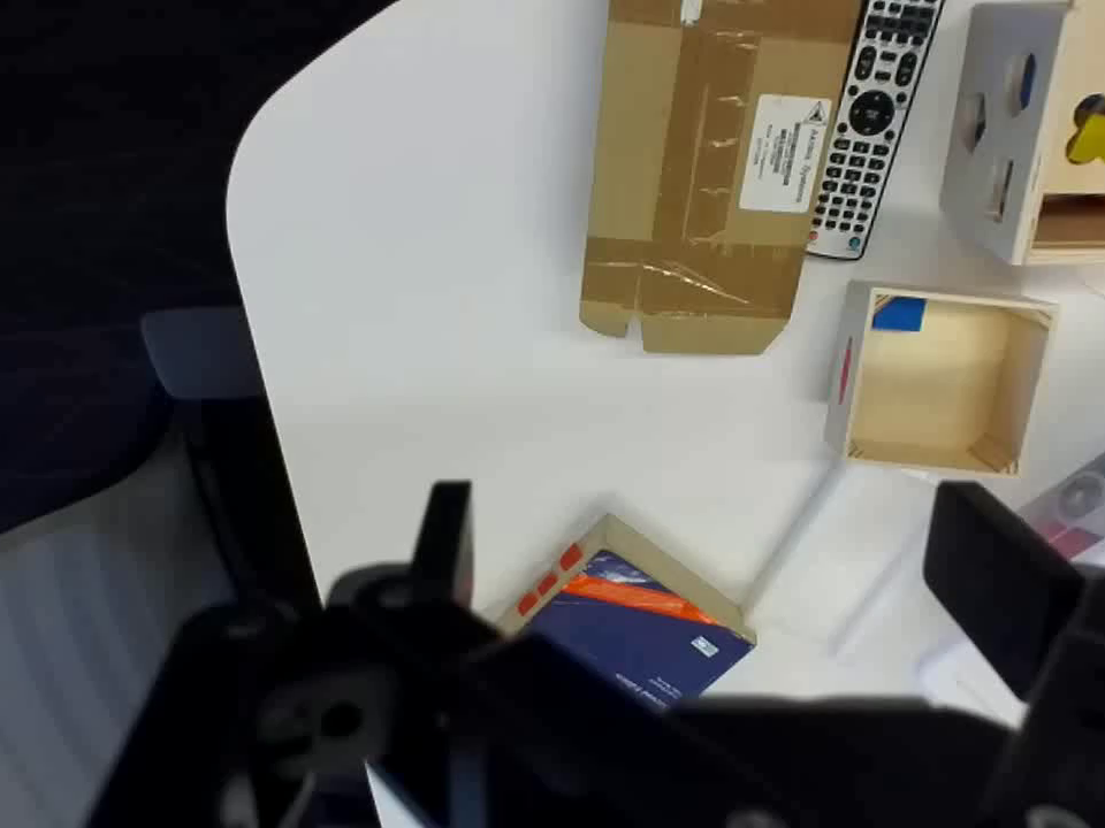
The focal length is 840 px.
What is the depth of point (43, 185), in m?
1.530
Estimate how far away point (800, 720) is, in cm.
9.4
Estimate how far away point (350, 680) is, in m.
0.112
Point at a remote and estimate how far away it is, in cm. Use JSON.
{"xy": [852, 197], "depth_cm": 60.7}
